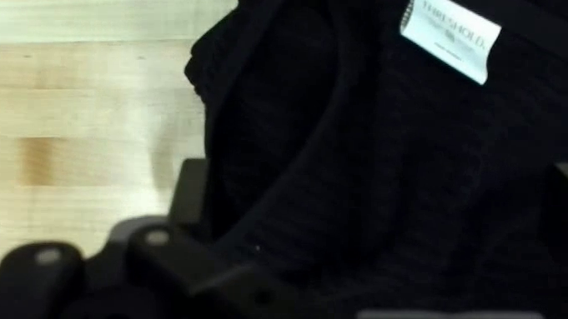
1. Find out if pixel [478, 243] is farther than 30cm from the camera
No.
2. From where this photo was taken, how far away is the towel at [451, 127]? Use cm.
25.7cm.
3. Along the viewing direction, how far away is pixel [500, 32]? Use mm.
249mm.
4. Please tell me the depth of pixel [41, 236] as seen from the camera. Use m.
0.326m.
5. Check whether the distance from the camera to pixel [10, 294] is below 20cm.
Yes.
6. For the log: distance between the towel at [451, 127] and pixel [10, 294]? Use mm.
199mm.
